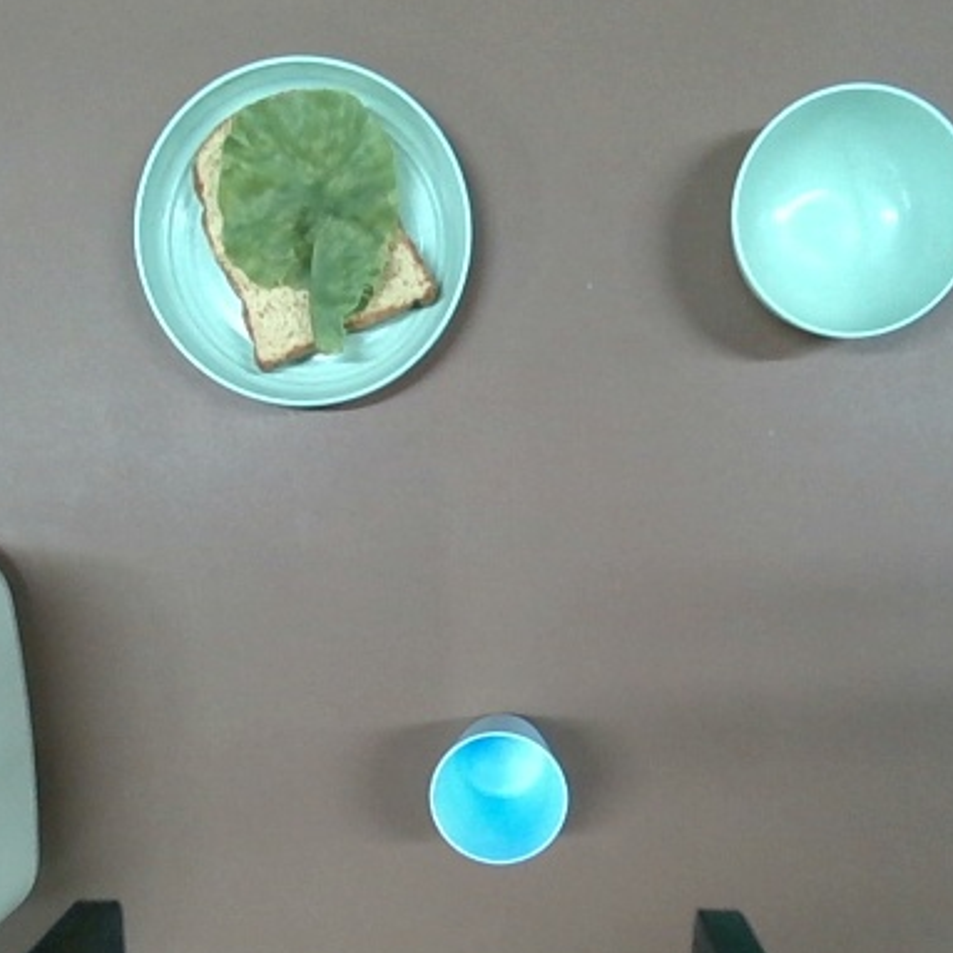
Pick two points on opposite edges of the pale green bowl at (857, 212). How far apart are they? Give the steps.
True size ~ 13.8 cm
Edges: (855, 83), (855, 339)
Size in pixels = 339 - 83 = 256 px
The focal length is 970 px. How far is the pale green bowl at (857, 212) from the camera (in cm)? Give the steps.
Distance from the camera = focal length * true size / size in pixels = 970 * 13.8 / 256 = 52.3 cm
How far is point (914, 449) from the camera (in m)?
0.590
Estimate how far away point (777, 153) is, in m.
0.543
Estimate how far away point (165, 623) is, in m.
0.616
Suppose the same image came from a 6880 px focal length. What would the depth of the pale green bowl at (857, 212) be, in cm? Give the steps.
Distance from the camera = focal length * true size / size in pixels = 6880 * 13.8 / 256 = 370.9 cm
